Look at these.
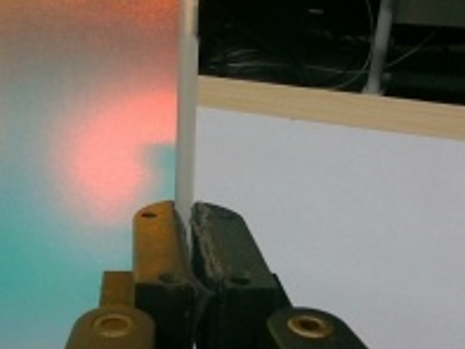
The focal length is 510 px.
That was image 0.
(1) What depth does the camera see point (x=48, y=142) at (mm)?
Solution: Approximately 93 millimeters.
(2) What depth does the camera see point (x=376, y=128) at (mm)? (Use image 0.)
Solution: That's 457 millimeters.
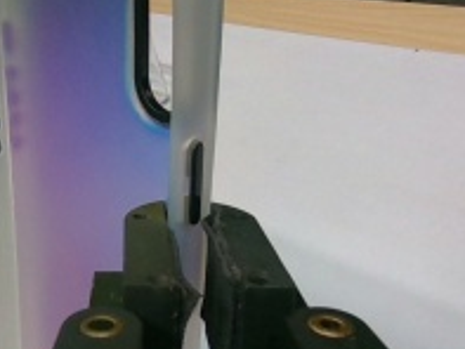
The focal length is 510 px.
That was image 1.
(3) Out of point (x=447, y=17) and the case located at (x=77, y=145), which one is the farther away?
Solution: The farther one is point (x=447, y=17).
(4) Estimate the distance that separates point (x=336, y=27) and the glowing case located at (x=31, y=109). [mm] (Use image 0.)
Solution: About 1904 millimeters apart.
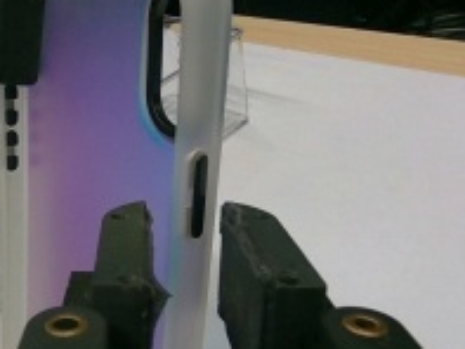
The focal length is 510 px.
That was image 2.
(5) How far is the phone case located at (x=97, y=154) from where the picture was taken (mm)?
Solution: 111 millimeters from the camera.
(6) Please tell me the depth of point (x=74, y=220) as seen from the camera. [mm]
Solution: The camera is 124 millimeters from point (x=74, y=220).
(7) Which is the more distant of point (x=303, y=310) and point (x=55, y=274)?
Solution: I think point (x=55, y=274).
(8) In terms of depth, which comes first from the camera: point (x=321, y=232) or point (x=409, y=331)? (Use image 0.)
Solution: Point (x=409, y=331) is nearer.
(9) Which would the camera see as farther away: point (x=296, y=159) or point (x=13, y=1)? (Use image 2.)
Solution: My answer is point (x=296, y=159).
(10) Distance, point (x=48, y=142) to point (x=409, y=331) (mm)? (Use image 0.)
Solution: About 228 millimeters apart.
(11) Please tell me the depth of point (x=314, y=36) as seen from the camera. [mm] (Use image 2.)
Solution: About 570 millimeters from the camera.
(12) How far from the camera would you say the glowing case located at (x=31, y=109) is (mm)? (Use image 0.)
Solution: I'd estimate 93 millimeters.
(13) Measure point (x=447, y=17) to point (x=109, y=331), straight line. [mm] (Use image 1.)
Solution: About 478 millimeters.
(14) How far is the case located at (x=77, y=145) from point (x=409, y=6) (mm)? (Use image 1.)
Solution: About 457 millimeters, straight-line.
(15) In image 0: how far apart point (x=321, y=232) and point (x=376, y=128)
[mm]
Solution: It's about 163 millimeters.
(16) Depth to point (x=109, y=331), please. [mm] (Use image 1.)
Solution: 63 millimeters.
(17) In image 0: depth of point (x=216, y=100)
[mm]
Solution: Estimated at 508 millimeters.
